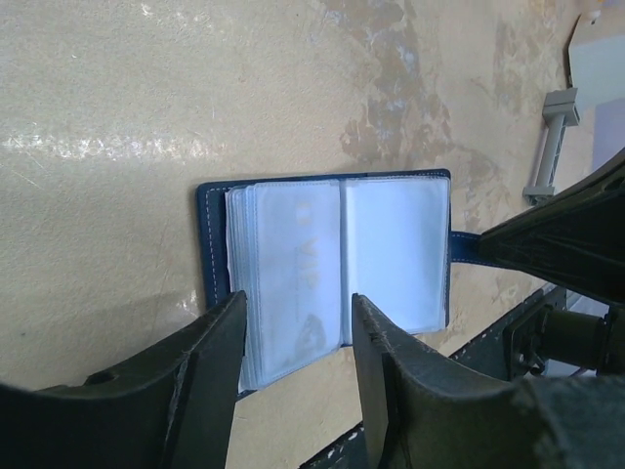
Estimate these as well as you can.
Lining my fingers up with the pale silvery-white card at pixel (293, 283) takes a sideways move of 0.004 m left.
The pale silvery-white card at pixel (293, 283) lies at roughly 0.188 m from the camera.
